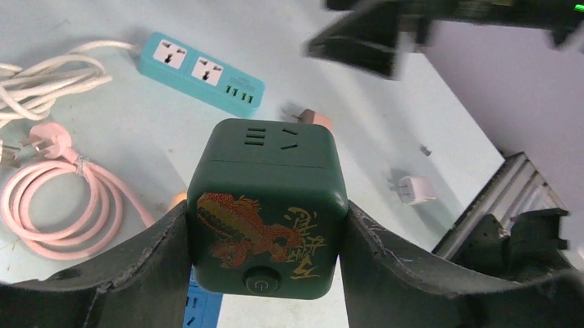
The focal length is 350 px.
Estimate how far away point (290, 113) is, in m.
0.519
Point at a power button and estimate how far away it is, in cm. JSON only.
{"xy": [262, 278], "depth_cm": 13.1}
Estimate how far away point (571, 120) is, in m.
0.641
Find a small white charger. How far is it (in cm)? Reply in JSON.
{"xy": [415, 191], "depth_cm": 52.9}
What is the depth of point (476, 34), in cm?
68.5
